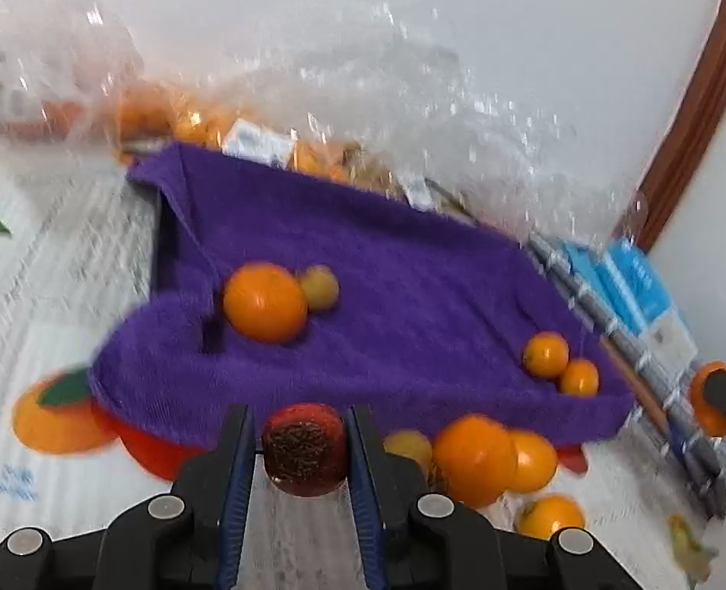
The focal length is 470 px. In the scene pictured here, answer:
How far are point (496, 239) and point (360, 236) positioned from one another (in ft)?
0.458

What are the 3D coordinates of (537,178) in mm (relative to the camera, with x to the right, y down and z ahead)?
(239, -155, 589)

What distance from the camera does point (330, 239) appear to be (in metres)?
0.349

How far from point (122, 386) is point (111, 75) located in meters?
0.181

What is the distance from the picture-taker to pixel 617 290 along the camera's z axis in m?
0.484

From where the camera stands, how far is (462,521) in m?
0.076

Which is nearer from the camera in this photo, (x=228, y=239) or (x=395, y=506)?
(x=395, y=506)

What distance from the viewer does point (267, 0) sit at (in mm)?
402

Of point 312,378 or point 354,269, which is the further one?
point 354,269

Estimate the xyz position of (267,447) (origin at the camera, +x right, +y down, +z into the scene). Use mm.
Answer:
(-23, 37, 109)

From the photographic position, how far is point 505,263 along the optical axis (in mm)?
423

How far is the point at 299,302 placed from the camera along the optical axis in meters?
0.226

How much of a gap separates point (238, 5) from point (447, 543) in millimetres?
486

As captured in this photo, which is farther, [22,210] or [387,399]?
[22,210]

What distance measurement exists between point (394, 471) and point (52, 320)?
0.171m

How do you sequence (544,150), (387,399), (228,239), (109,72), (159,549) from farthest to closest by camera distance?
1. (544,150)
2. (228,239)
3. (109,72)
4. (387,399)
5. (159,549)

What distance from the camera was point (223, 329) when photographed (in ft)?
0.694

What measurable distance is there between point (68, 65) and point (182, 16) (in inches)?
8.73

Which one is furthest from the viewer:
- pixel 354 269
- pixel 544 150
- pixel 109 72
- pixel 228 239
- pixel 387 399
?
pixel 544 150

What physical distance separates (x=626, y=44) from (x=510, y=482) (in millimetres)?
656

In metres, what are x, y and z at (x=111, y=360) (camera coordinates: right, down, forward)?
(-0.094, 0.025, 0.157)

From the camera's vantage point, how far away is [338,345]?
249 millimetres

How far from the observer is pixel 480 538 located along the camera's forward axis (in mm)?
71
